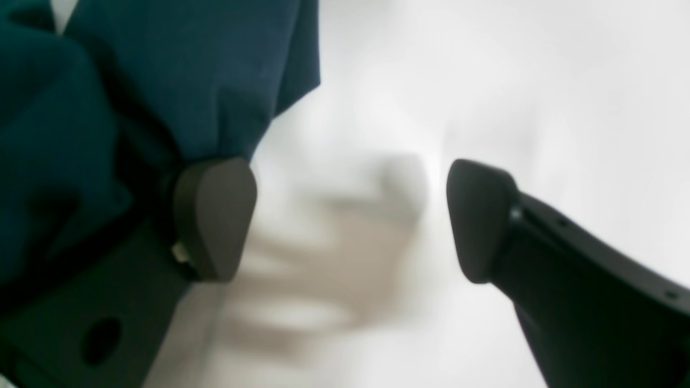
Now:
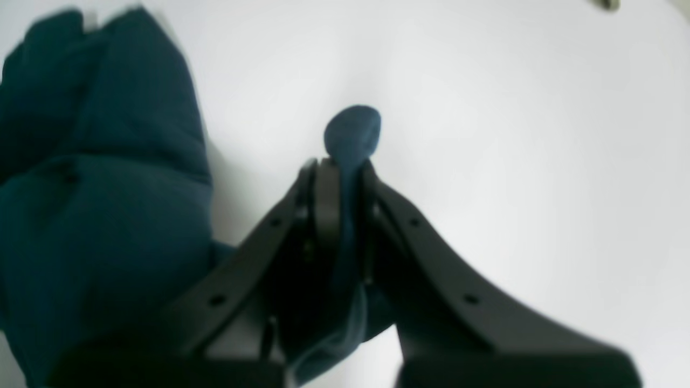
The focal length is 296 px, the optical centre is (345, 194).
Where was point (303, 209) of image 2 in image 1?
on the gripper
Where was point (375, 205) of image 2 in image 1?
on the gripper
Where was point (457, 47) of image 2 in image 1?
out of view
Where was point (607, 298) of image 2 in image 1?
out of view
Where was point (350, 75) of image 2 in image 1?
out of view
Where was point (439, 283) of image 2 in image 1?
on the gripper
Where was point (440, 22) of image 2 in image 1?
out of view
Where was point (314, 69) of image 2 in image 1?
out of view
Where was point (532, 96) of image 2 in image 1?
out of view
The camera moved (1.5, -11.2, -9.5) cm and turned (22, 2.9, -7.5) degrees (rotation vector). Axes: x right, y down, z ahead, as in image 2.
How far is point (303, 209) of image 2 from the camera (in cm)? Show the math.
Same point in image 1: it moves with the camera, so can't triangulate
Estimated depth ≈ 9.4 cm
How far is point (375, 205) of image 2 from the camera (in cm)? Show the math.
Same point in image 1: it moves with the camera, so can't triangulate
Estimated depth ≈ 9.3 cm
